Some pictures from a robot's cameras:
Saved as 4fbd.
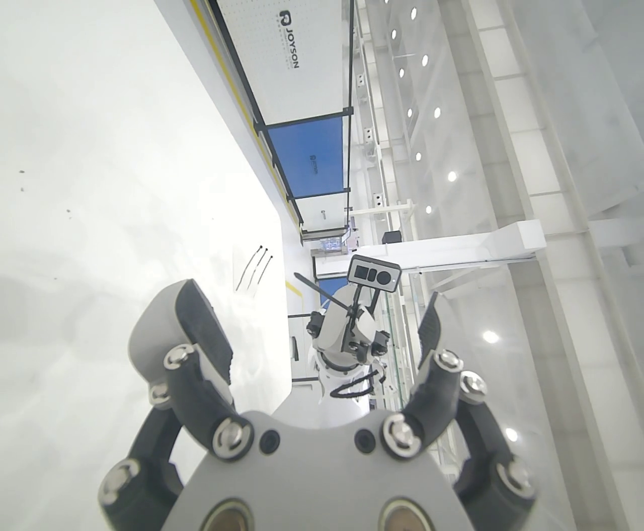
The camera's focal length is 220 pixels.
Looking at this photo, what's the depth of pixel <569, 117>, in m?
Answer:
2.80 metres
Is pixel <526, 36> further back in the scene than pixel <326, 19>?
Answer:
yes
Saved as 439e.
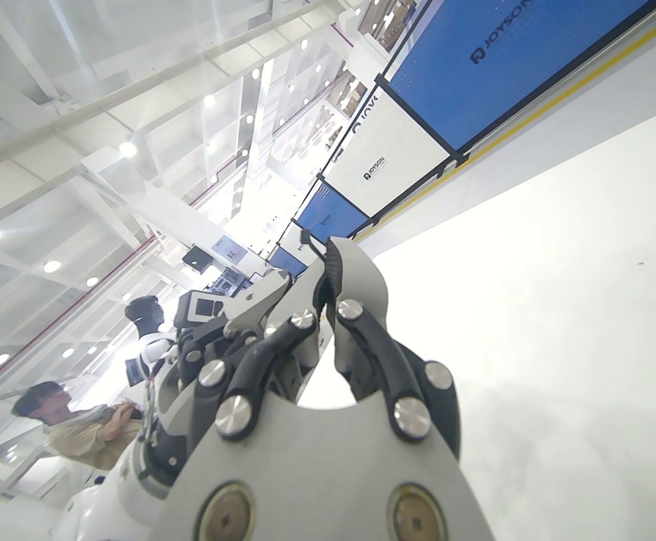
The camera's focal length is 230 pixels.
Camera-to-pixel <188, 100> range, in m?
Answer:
3.05 metres
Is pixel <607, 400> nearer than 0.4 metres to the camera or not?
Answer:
yes
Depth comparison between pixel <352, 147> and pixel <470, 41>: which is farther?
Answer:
pixel <352, 147>
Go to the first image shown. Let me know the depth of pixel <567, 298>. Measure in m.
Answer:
2.55 metres
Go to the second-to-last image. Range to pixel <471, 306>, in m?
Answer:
3.87 metres
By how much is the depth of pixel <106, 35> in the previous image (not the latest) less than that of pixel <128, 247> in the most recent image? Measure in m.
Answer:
3.90 metres
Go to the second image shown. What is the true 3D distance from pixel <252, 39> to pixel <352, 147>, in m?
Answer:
3.11 metres
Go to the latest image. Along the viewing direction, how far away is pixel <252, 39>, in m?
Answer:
3.71 metres
